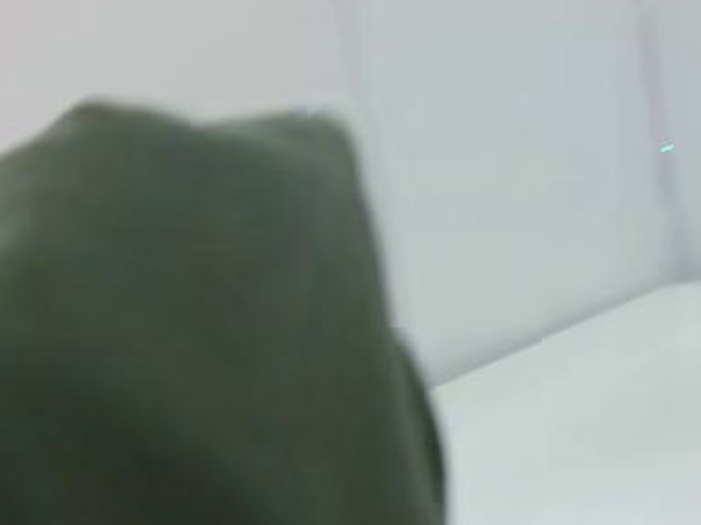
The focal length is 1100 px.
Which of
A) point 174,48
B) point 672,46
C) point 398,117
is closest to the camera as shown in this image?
point 174,48

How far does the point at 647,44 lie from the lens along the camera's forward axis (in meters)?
1.160

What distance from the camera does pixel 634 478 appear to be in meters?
0.615

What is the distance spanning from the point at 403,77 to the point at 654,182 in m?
0.346

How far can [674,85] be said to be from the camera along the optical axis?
114.1 centimetres

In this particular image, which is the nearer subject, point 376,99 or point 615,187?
point 376,99

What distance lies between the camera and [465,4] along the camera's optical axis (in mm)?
1038

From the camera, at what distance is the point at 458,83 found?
1.031 meters

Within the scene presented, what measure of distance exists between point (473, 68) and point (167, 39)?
311 mm

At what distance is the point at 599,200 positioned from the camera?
1137mm

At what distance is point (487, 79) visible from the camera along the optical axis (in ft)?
3.452

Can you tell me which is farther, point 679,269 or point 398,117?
point 679,269

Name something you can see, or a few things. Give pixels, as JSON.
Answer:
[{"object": "shirt", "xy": [116, 445]}]

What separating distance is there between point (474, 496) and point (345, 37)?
457 millimetres

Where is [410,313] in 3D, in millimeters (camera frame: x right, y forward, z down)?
(54, 986, 46)

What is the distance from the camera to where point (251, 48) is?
90.5 cm

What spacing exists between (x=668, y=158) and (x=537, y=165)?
0.580 ft

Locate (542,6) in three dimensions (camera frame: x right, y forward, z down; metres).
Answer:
(0.190, 1.096, -0.253)
